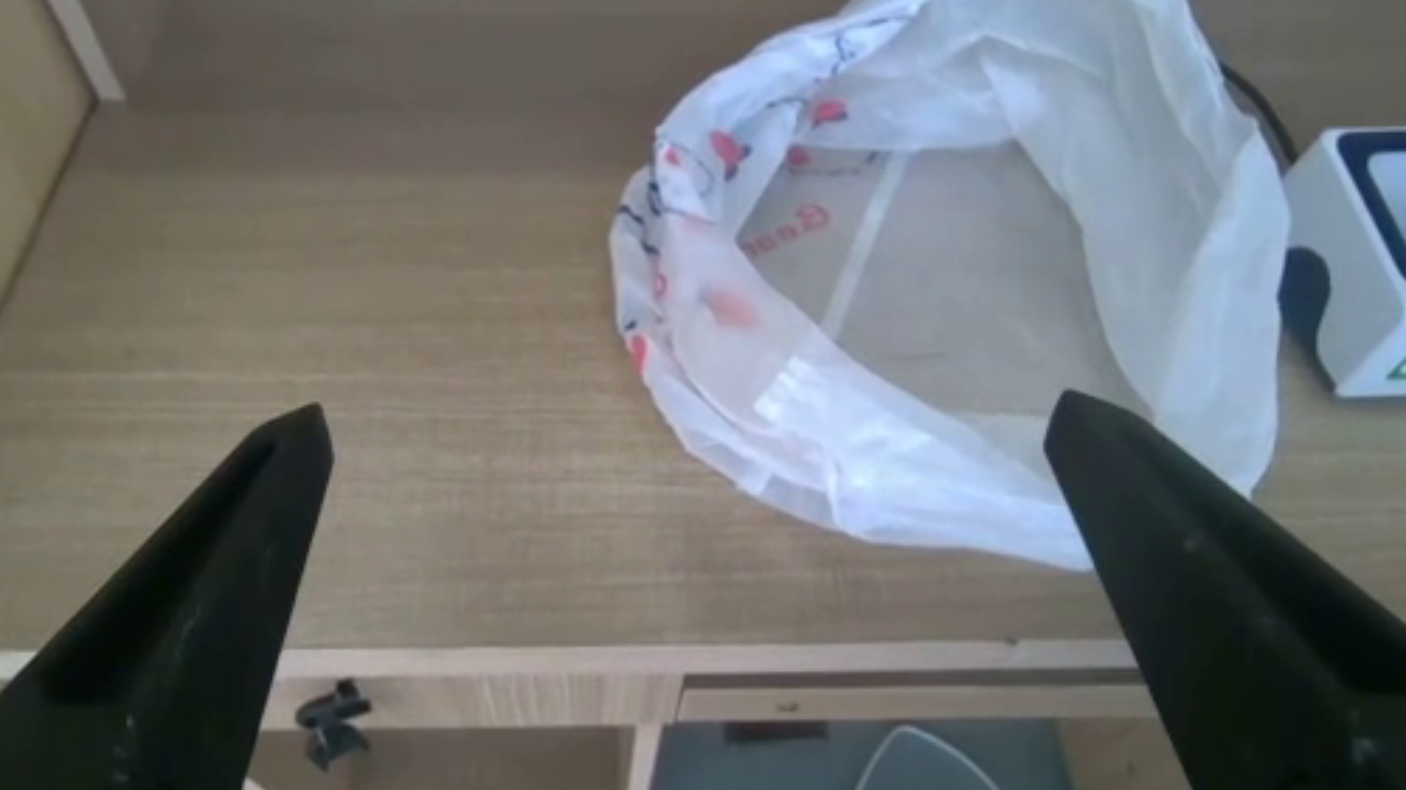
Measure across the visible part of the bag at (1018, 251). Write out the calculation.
Real size ≈ 25.6 cm
Endpoints: (670, 423), (1259, 134)
Size in the image = √((1259 - 670)² + (423 - 134)²) = 656 px
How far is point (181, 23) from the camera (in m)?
0.525
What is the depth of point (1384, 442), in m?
0.405
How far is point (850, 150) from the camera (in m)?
0.482
